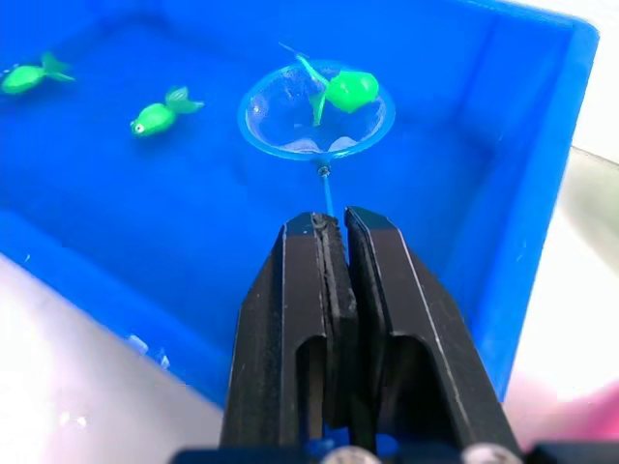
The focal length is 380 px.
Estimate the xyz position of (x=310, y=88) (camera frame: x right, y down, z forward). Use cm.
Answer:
(0.0, -7.1, 19.0)

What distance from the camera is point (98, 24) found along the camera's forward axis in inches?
10.54

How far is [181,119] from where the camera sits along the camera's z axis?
0.223m

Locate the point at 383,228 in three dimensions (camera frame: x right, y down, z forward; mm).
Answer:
(15, 0, 76)

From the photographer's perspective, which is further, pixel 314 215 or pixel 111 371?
pixel 111 371

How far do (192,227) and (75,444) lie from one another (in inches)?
3.98

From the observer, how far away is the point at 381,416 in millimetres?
62

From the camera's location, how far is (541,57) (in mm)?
172

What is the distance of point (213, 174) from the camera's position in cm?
19.7

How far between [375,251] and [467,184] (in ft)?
0.475

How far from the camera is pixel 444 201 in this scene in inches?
7.41

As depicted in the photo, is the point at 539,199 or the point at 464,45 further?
the point at 464,45

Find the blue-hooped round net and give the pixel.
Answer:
(316, 108)

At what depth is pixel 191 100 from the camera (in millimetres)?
230

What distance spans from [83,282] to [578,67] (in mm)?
196

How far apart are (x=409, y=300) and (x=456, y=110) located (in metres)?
0.178

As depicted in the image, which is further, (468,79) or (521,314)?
(468,79)

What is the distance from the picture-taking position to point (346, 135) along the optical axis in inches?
7.20
